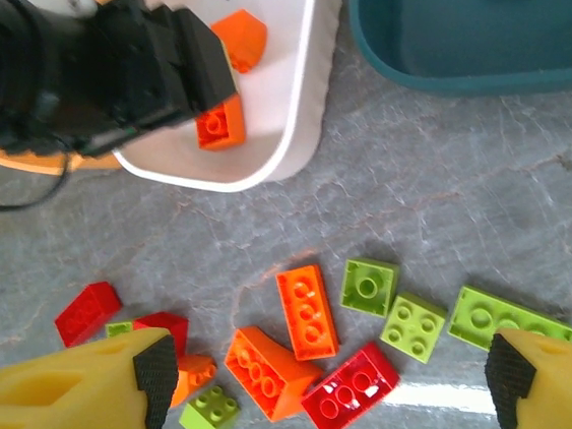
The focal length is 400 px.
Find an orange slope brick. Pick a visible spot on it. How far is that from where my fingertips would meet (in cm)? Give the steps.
Where the fingertips would meet: pixel (330, 346), depth: about 9.3 cm
Orange slope brick: pixel (310, 322), depth: about 28.7 cm
Forward = object depth - fingertip depth = 28.7 - 9.3 = 19.4 cm
Right of the fingertips: about -1.4 cm
Down from the fingertips: about 5.6 cm
Straight-line distance = sqrt(forward^2 + right^2 + down^2) = sqrt(19.4^2 + (-1.4)^2 + 5.6^2) = 20.2 cm
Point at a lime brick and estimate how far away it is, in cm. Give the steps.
Location: (414, 324)
Opposite edges: (401, 350), (426, 300)
Apparent size = sqrt((426 - 401)^2 + (350 - 300)^2) = 56 px
Physical size: about 3.5 cm
Distance from the camera = focal length * physical size / apparent size = 400 * 3.5 / 56 = 25.0 cm
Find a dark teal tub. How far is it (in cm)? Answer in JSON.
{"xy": [437, 33], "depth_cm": 26.0}
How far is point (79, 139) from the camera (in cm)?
20.3
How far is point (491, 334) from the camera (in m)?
0.237
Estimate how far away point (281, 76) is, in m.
0.308
